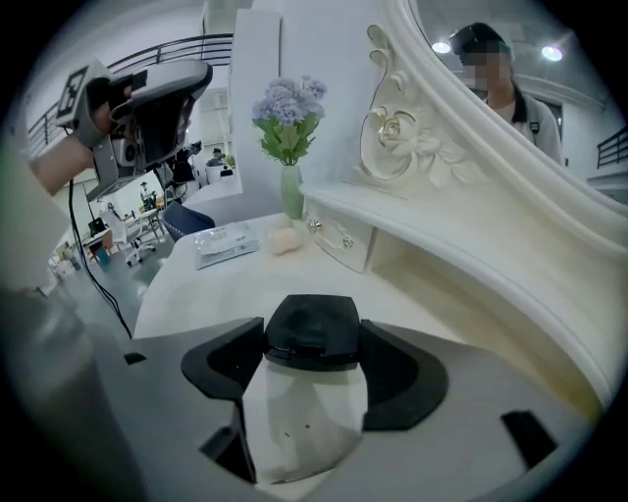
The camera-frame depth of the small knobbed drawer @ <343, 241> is 19.9 cm.
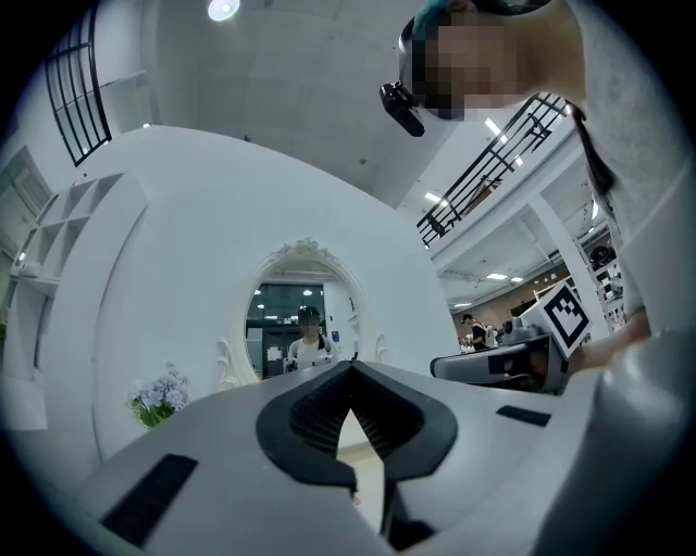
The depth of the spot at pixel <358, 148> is 329.6 cm.
